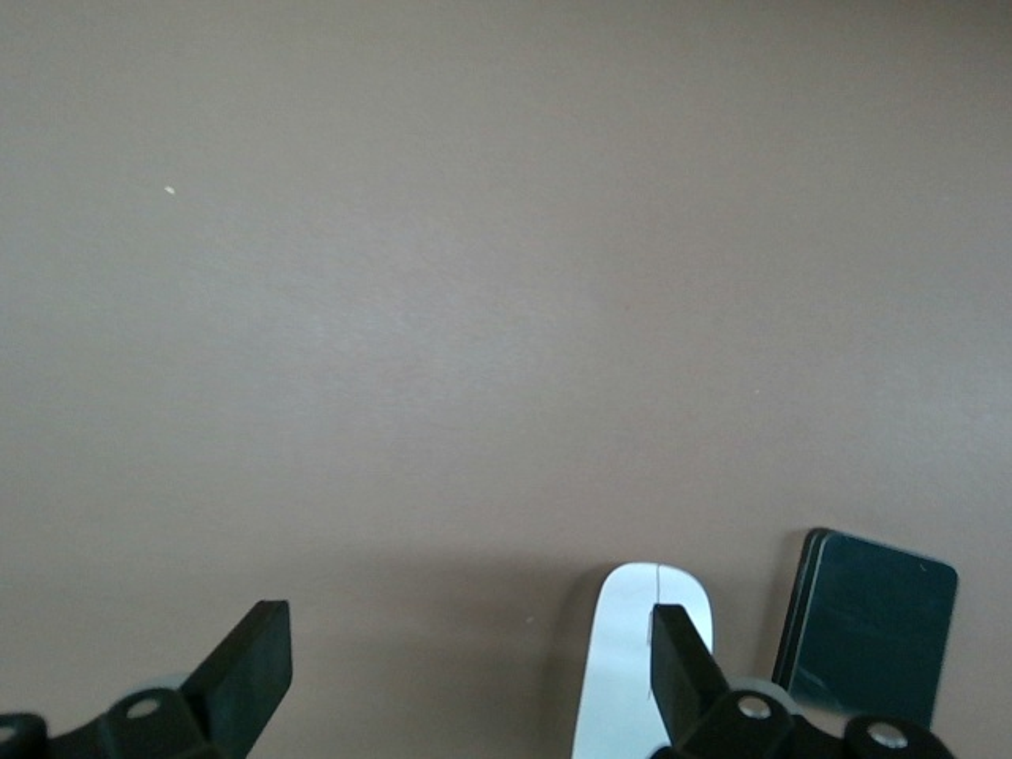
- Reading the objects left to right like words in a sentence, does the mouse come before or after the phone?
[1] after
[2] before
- [2] before
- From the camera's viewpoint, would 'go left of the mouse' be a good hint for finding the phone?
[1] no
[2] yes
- [1] no
